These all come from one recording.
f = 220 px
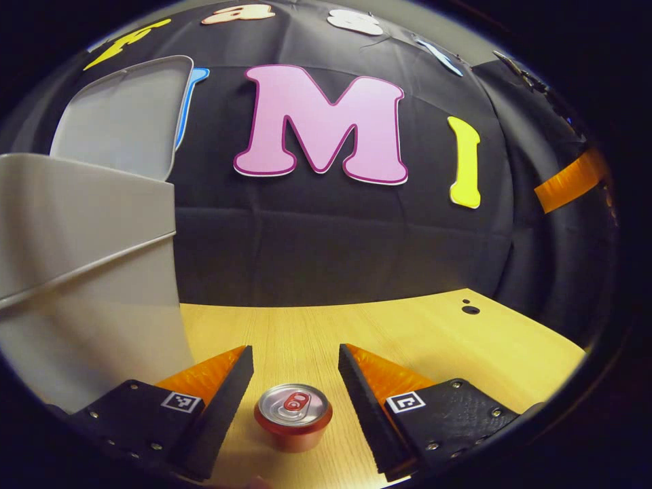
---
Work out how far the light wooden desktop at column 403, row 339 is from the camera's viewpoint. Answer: ~373 mm
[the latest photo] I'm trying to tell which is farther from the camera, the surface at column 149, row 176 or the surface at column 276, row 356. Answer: The surface at column 276, row 356
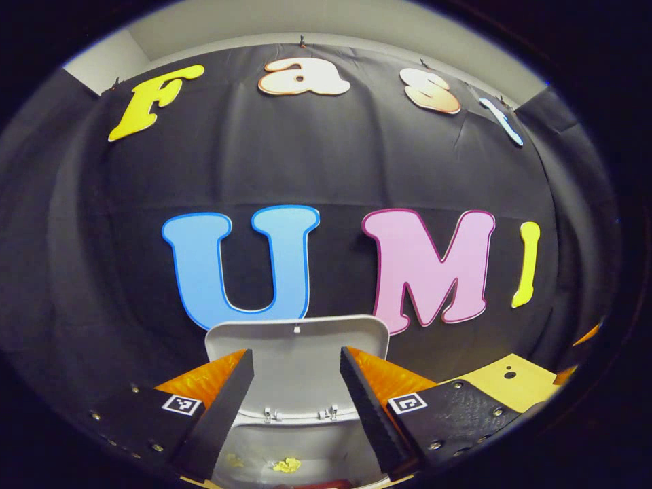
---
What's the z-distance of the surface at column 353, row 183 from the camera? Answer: ~435 mm
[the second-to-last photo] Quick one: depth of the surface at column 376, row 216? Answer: ~456 mm
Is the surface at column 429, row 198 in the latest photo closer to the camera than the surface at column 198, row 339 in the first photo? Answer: Nope
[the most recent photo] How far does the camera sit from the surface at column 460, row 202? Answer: ~449 mm
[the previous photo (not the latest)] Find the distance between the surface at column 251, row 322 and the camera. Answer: ~401 mm
